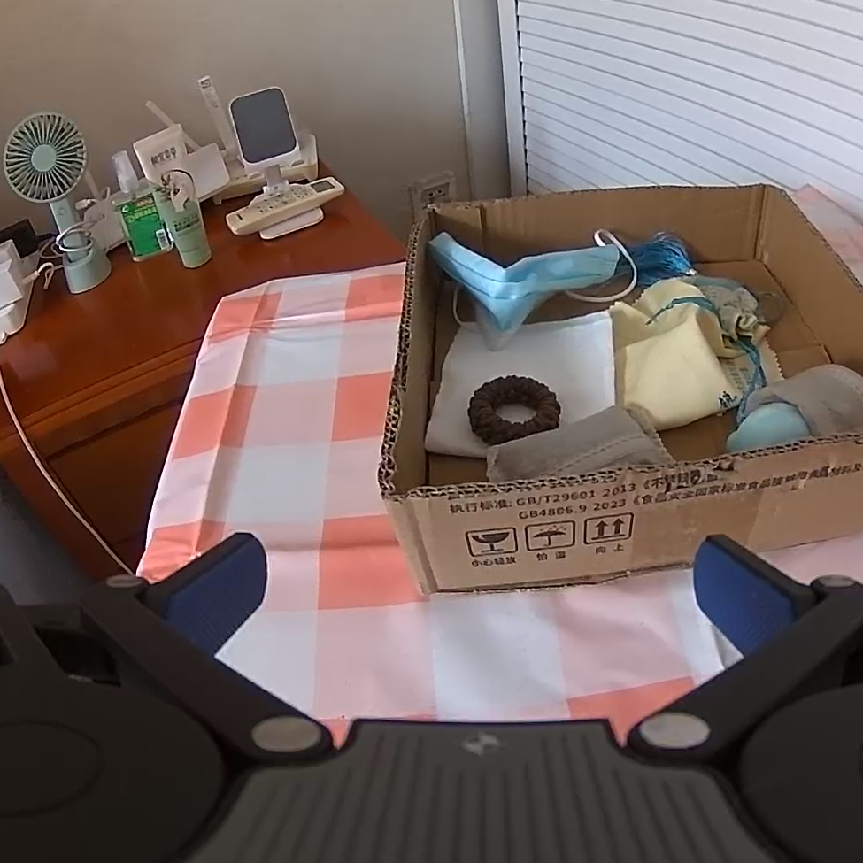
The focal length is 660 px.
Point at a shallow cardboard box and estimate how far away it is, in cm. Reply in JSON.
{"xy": [466, 530], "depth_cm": 26.2}
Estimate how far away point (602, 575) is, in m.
0.292
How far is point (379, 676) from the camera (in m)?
0.273
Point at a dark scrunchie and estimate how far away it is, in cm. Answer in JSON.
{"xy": [510, 390], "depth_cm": 34.6}
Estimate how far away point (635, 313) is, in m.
0.406
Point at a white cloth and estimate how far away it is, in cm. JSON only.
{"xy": [564, 354], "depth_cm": 37.8}
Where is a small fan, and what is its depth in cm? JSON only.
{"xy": [42, 158], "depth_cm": 58.1}
